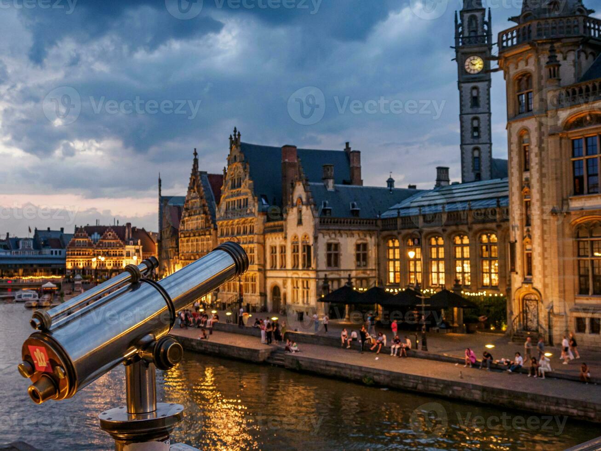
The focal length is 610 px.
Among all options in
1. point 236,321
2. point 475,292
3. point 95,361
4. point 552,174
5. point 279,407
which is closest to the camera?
point 95,361

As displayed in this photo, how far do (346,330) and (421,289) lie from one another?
37.0 ft

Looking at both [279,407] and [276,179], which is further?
[276,179]

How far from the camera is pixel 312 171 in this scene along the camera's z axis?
2405 inches

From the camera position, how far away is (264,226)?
54625 mm

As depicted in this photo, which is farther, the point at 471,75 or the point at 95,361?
the point at 471,75

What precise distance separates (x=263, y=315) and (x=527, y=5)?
3087cm

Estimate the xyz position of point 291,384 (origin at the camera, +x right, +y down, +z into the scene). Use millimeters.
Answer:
(-404, 7331, 28234)

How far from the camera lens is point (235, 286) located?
192 ft

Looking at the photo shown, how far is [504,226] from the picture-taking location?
39062mm

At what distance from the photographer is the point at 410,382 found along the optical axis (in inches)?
992

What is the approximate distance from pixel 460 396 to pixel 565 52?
18534mm

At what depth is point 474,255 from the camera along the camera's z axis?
41188 millimetres

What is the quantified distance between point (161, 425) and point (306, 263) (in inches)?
1747

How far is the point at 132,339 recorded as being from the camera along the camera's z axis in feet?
12.6

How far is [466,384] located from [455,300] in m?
11.7

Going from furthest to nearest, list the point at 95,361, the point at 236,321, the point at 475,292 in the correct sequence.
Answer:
1. the point at 236,321
2. the point at 475,292
3. the point at 95,361

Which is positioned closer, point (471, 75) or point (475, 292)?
point (475, 292)

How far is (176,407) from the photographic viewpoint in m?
4.12

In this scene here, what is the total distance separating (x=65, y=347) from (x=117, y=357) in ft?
1.30

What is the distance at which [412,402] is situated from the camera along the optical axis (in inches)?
936

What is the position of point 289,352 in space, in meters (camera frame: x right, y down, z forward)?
(-0.56, 6.74, 32.44)

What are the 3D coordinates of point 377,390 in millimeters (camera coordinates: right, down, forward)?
(3296, 7014, 26031)
